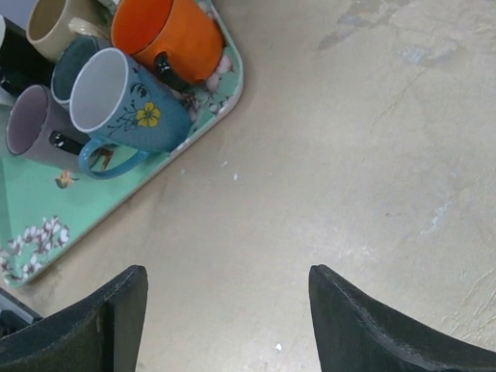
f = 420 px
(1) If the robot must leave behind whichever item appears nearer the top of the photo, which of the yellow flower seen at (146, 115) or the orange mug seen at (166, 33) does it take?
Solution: the yellow flower
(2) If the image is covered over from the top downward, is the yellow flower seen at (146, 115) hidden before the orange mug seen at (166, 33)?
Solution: no
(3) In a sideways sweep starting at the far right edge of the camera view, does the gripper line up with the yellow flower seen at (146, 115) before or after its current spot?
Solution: after
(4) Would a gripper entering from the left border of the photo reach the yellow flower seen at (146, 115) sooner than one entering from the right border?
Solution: yes
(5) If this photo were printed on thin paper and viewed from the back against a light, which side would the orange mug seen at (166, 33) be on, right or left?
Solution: right
